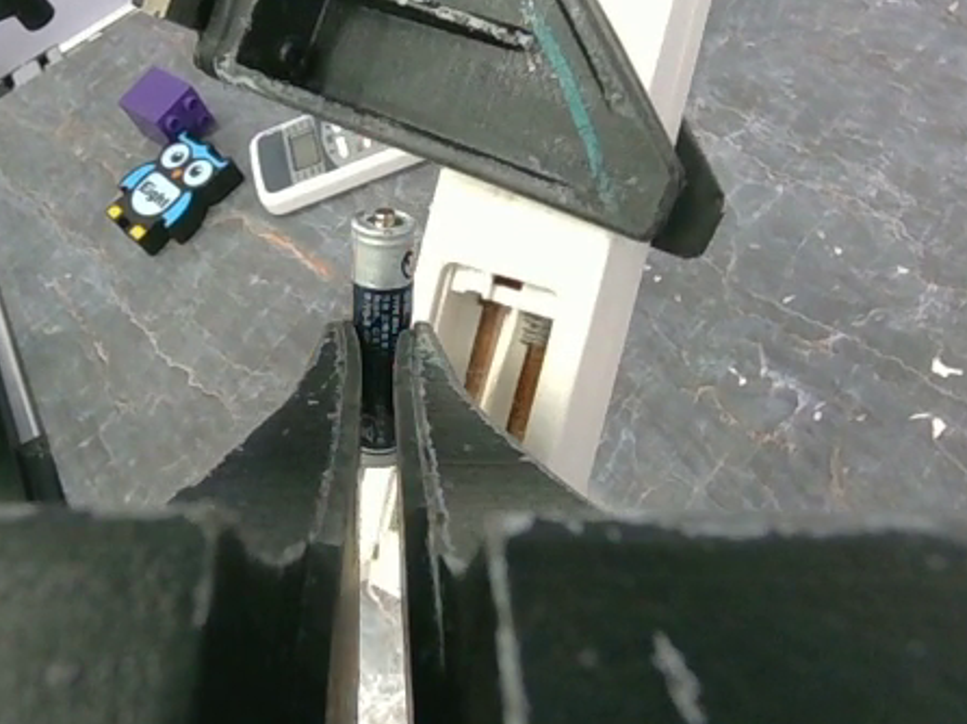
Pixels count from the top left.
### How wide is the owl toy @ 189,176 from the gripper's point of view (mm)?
67mm

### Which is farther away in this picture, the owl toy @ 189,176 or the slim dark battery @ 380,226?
the owl toy

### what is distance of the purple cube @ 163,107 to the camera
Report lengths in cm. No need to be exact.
54cm

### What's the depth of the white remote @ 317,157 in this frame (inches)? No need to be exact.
20in

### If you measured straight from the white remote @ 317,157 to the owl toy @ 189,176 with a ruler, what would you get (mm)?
75mm

